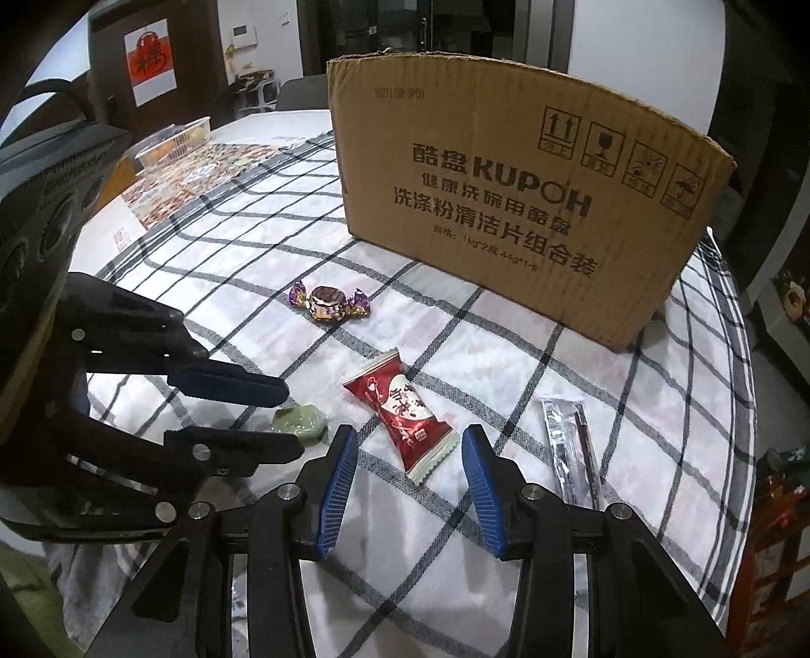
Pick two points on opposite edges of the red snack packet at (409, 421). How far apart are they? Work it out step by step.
Actual size ~ 6.0 cm
Endpoints: (368, 364), (438, 462)
Size in the image = sqrt((438 - 368)**2 + (462 - 364)**2) = 120 px
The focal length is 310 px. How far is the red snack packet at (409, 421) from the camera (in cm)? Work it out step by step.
Distance = focal length * actual size / size in the image = 310 * 6.0 / 120 = 15.5 cm
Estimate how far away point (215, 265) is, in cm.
23.9
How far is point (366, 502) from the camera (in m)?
0.133
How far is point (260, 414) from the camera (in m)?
0.158
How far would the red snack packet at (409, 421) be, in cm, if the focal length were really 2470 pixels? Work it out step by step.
Distance = focal length * actual size / size in the image = 2470 * 6.0 / 120 = 123.5 cm
